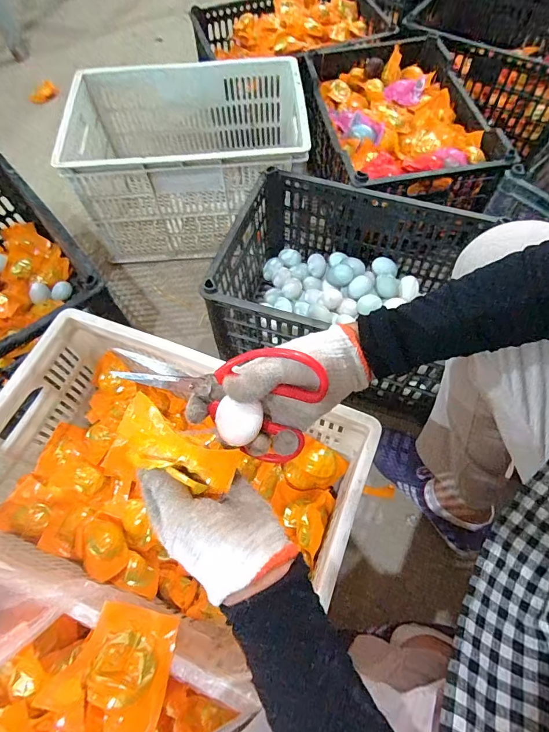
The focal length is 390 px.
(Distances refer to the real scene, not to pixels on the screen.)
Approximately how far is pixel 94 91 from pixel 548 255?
977 millimetres

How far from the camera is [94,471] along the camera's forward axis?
0.60 meters

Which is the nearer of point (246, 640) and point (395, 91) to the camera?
point (246, 640)

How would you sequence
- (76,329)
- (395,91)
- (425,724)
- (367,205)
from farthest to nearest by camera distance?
(395,91)
(367,205)
(76,329)
(425,724)

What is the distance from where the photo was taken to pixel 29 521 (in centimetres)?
55.7

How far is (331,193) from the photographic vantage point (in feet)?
2.37

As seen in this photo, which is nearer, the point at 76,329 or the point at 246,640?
the point at 246,640

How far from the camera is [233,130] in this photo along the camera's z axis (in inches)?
38.33

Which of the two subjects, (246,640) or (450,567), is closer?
(246,640)

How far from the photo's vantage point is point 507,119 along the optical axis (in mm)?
958

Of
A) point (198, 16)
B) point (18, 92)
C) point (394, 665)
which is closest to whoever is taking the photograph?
point (394, 665)

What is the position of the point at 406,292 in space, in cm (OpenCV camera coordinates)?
(24.8, -13.9, 74.2)

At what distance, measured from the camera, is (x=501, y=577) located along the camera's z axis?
355 mm

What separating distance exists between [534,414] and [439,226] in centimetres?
44.1

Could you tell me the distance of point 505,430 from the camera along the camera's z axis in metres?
0.40

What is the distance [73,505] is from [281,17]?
1198 mm

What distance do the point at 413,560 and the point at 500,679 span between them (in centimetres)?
32.4

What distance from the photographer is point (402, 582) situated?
2.013 feet

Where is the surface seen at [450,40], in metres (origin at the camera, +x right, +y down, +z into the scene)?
(0.397, -0.735, 0.889)

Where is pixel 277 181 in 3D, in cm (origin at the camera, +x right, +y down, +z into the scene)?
(0.6, -34.3, 73.2)

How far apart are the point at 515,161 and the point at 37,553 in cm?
97.1

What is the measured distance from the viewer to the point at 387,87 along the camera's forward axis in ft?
2.87

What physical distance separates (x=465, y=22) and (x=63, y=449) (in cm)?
148.5
